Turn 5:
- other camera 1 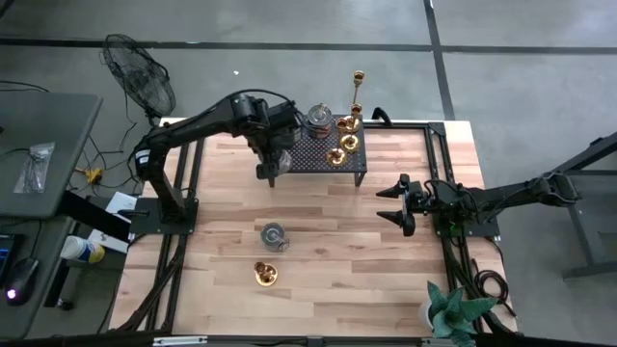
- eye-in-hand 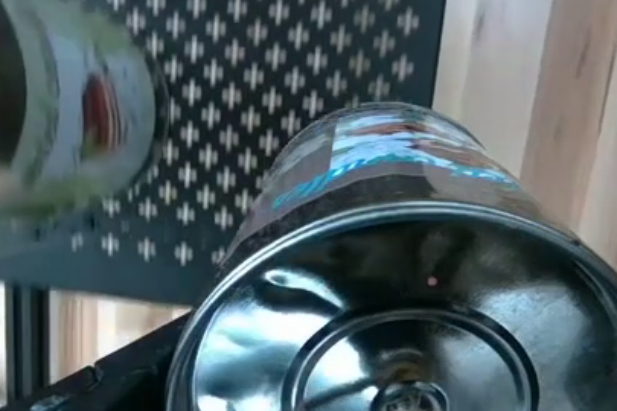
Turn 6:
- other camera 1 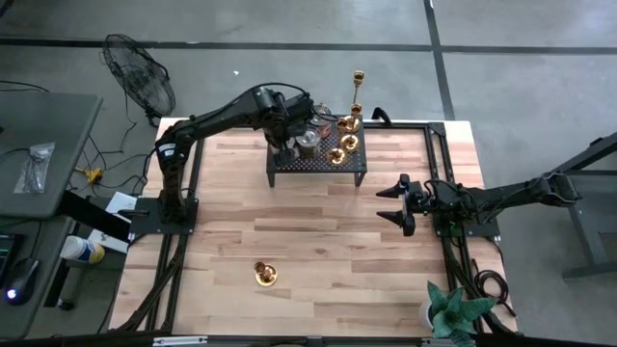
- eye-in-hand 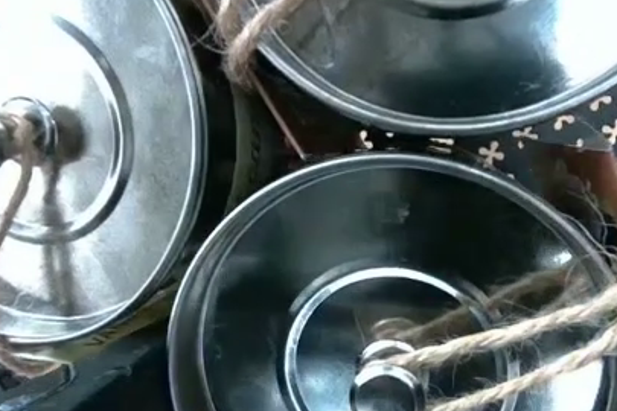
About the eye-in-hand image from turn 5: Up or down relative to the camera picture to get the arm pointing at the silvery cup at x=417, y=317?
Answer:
up
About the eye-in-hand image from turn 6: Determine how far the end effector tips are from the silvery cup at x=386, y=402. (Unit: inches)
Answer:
1.2
